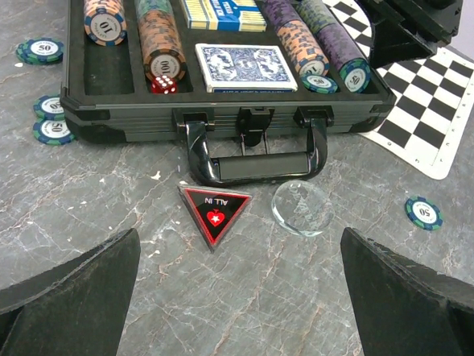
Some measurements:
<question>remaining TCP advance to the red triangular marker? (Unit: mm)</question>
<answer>103</answer>
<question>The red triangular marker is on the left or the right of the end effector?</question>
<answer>left</answer>
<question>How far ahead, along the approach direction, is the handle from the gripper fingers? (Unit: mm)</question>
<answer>130</answer>
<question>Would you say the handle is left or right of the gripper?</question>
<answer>left</answer>
